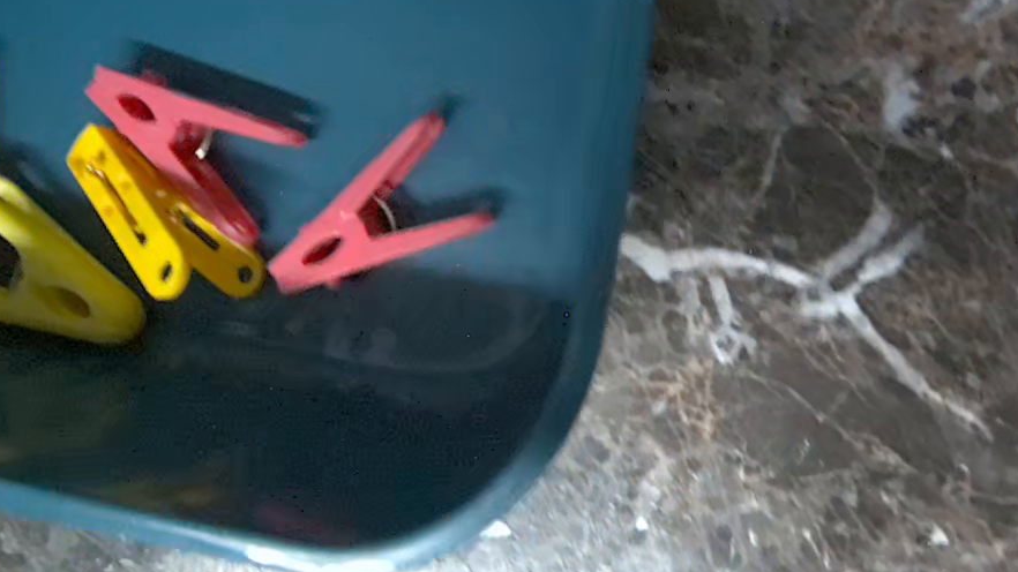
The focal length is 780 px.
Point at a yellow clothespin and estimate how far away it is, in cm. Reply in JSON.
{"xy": [167, 240], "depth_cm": 18.2}
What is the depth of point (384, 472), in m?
0.166
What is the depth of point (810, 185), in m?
0.194
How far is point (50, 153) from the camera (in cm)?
21.3
